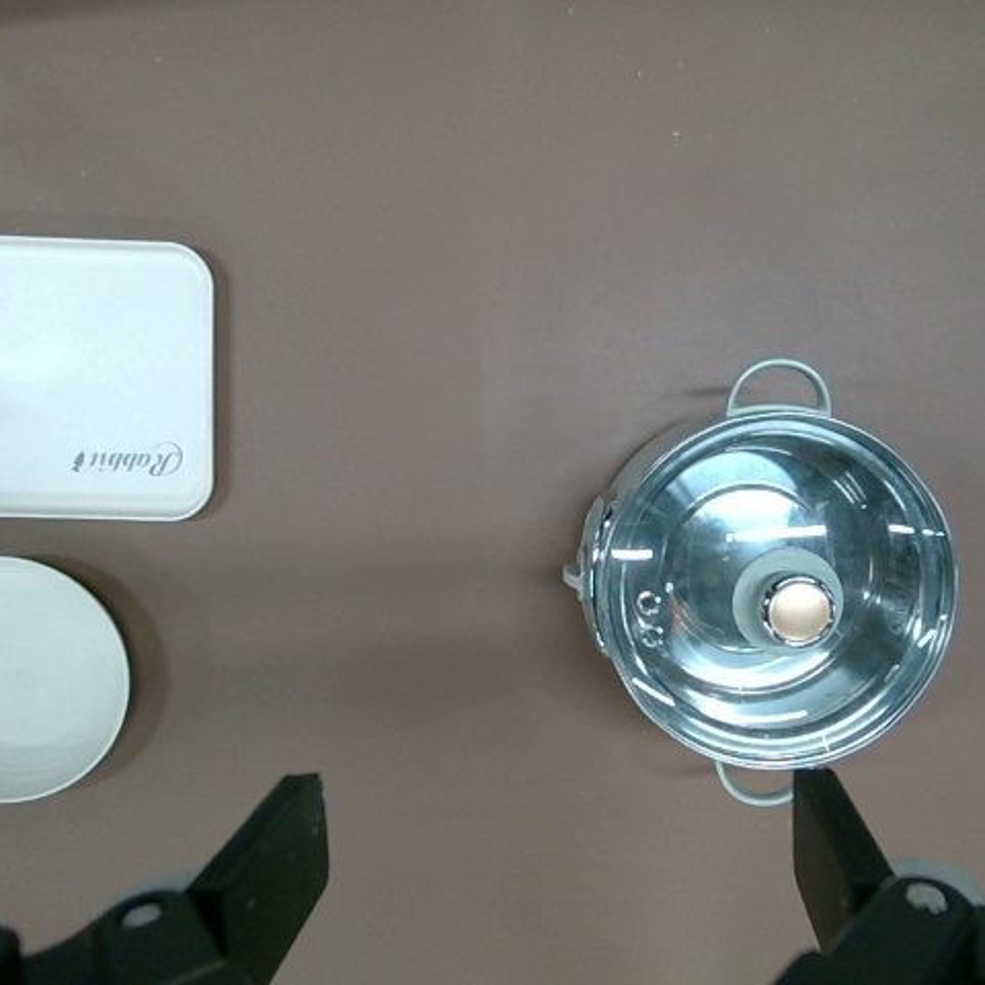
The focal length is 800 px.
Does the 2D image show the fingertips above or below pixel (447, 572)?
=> The fingertips appear below pixel (447, 572) in the 2D image.
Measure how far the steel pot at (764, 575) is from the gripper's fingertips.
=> Around 0.343 m, I'd say.
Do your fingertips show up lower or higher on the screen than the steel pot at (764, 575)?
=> The fingertips are lower in the picture.
